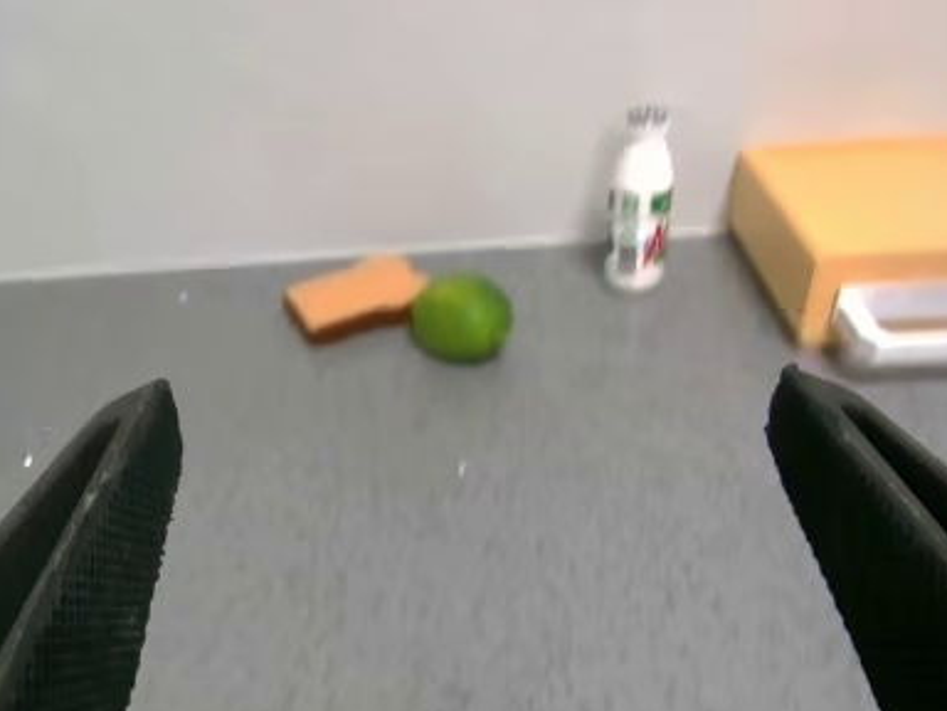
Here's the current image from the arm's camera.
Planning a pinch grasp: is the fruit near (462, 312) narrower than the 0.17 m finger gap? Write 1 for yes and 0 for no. 1
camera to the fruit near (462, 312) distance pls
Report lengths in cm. 59.6 cm.
